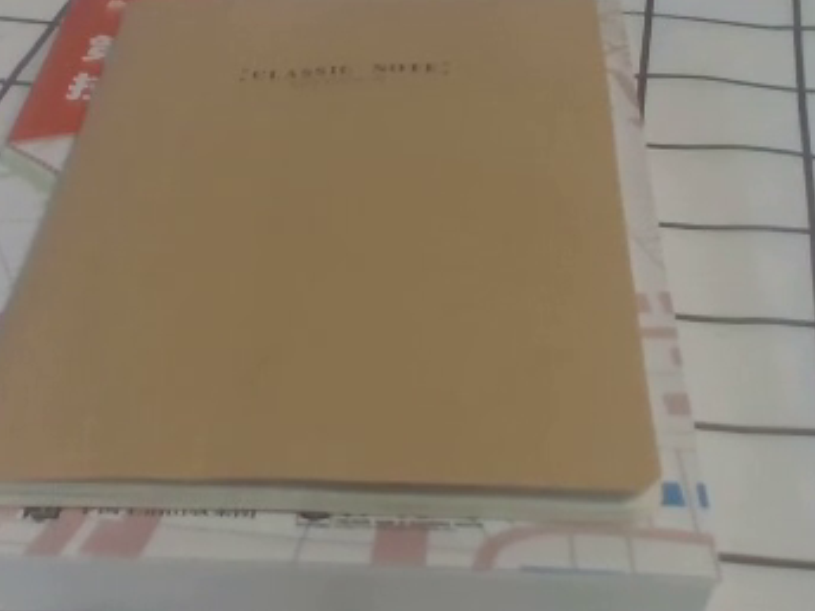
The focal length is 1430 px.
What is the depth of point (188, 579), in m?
0.281
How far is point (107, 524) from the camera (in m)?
0.284
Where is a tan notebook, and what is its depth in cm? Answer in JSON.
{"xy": [325, 278], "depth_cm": 33.3}
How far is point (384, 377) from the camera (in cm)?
30.6
